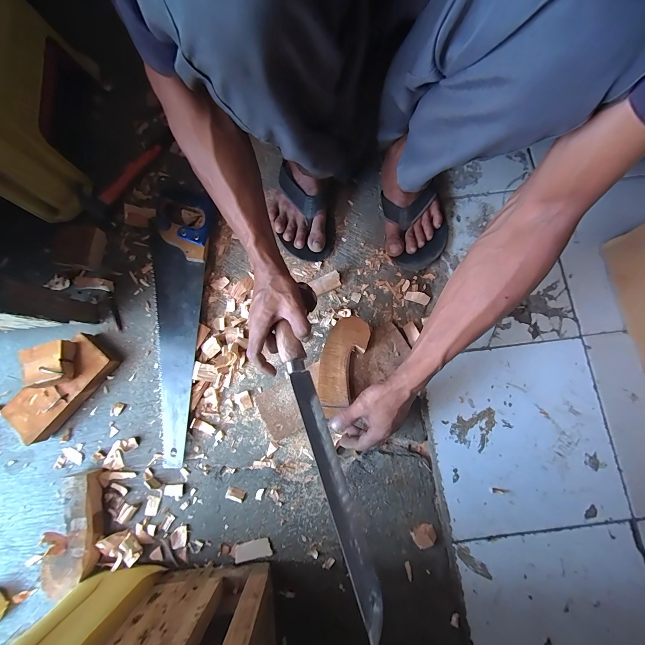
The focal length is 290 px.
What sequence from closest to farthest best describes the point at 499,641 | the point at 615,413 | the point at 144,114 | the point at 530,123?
the point at 530,123 → the point at 499,641 → the point at 615,413 → the point at 144,114

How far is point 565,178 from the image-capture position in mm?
257

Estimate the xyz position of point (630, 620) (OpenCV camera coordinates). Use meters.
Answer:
(0.459, 0.442, 0.435)

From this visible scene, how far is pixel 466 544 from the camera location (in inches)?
18.20

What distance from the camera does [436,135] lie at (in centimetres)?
31.4

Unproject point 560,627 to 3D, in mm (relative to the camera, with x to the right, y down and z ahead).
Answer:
(356, 454, 436)

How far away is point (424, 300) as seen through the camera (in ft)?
1.772

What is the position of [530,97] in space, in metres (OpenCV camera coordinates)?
(0.140, -0.151, 0.197)

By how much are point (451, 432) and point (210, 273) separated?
1.684ft

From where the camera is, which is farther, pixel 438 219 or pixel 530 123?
pixel 438 219

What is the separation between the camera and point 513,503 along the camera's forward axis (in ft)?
1.541

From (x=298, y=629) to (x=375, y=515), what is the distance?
0.201m

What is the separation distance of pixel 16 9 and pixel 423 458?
0.969 meters

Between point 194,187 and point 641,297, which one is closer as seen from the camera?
point 641,297

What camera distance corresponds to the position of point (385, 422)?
1.272 ft

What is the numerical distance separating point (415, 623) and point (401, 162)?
0.686 meters

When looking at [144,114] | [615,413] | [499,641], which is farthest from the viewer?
[144,114]

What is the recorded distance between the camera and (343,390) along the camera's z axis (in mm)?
461

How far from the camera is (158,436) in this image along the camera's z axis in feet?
1.631

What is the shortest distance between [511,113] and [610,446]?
551 mm

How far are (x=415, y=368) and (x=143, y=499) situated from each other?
0.482 metres

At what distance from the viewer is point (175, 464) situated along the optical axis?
0.480m

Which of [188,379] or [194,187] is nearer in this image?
[188,379]
